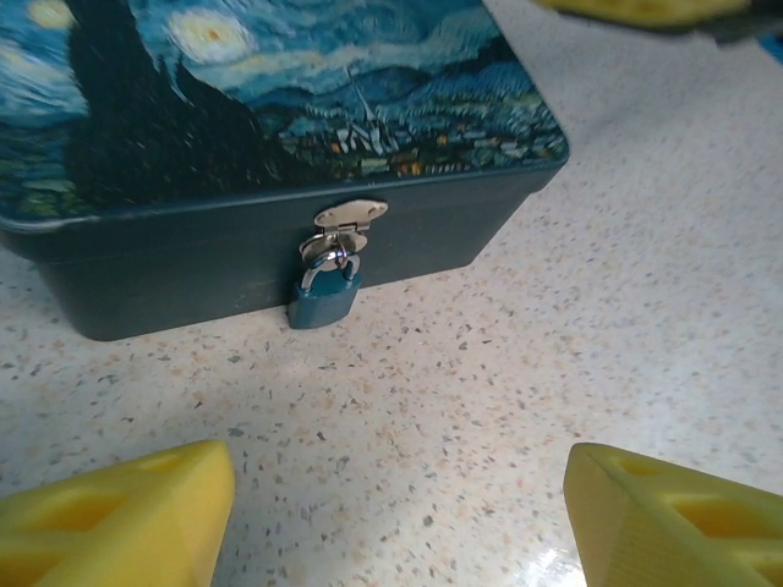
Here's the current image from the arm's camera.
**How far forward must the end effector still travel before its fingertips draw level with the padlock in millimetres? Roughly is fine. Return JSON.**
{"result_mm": 81}

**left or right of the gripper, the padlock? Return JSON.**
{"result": "left"}

